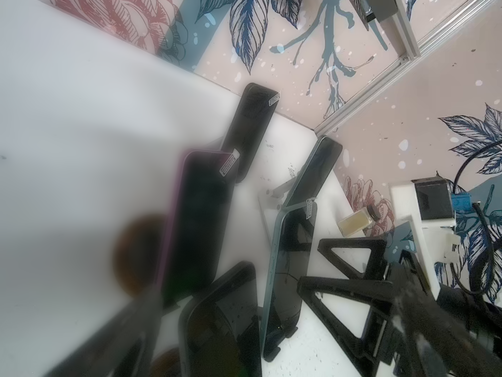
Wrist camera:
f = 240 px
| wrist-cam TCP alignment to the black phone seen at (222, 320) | 1.5 inches left, then 3.3 inches down |
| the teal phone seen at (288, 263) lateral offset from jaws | 0.4 inches right |
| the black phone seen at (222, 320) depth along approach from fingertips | 1.6 inches |
